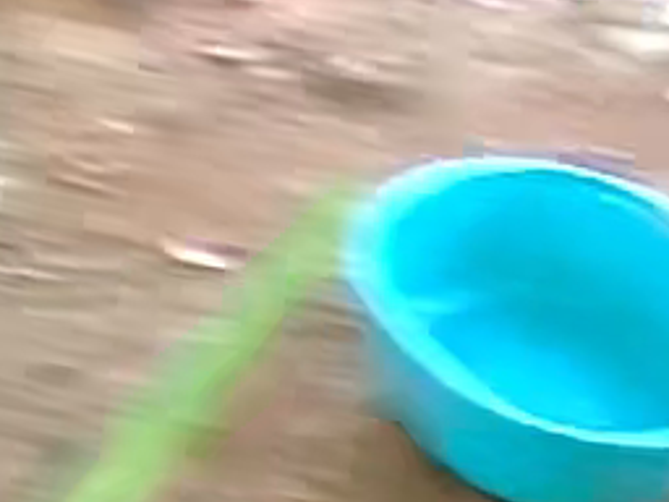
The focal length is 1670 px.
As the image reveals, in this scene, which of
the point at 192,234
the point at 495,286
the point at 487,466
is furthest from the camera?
the point at 192,234

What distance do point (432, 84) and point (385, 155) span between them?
14.4 centimetres

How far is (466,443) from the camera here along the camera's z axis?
45.41 inches

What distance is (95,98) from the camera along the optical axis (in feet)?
5.132

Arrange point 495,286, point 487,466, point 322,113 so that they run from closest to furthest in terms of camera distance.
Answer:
point 487,466, point 495,286, point 322,113

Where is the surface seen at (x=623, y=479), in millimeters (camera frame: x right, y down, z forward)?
(192, 153, 1139)

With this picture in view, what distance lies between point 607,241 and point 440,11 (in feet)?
1.800

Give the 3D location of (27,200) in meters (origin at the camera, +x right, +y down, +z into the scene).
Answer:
(-0.264, -0.045, 1.427)

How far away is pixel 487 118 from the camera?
5.283 ft

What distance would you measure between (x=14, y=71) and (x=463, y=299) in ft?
1.792

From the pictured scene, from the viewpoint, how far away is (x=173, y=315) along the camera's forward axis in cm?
126.1

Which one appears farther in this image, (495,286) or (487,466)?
(495,286)

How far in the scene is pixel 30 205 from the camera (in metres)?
1.422

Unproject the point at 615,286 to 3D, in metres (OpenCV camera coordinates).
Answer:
(0.207, 0.027, 1.269)

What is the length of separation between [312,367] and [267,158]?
0.313 meters

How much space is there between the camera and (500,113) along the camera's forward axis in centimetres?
162.7

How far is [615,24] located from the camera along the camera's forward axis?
179.2cm

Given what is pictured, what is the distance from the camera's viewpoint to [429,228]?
1.293 metres

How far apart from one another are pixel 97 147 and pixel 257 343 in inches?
13.75

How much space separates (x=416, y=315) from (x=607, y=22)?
2.186ft

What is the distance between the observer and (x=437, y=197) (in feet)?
4.302

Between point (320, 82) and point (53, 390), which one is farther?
point (320, 82)

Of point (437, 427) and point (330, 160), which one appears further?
point (330, 160)
